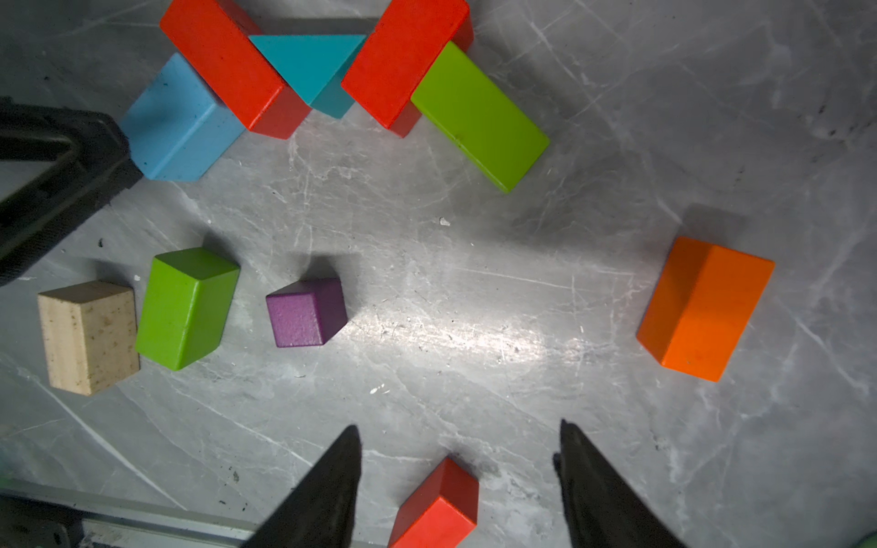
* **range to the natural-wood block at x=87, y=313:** 189mm
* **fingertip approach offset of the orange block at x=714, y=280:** 63mm
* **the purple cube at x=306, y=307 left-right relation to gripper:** left
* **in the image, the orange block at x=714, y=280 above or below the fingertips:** above
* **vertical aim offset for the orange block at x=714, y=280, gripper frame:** 20mm up
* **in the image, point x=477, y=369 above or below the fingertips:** above
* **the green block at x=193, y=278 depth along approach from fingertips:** 88mm
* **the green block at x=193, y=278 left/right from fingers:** 143mm to the left
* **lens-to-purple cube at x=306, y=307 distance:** 169mm
